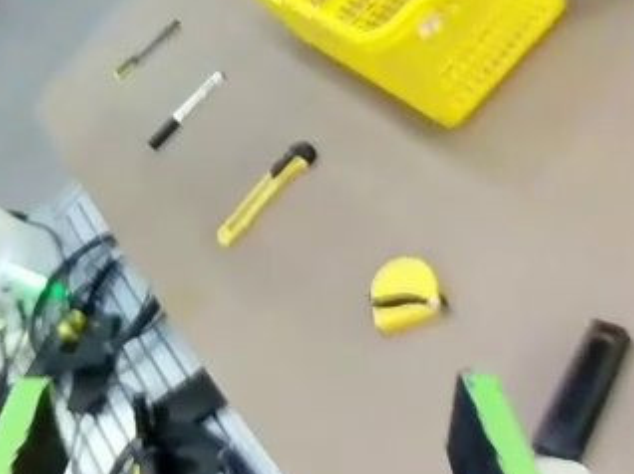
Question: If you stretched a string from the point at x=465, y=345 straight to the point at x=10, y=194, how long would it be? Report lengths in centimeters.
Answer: 250.9

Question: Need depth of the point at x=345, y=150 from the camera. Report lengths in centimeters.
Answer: 77.4

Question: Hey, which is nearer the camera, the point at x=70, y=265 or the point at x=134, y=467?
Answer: point at x=134, y=467

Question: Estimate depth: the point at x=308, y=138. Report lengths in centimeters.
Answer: 80.8

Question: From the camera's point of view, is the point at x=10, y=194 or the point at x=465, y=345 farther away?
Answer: point at x=10, y=194

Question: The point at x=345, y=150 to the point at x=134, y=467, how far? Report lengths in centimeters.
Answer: 46.7

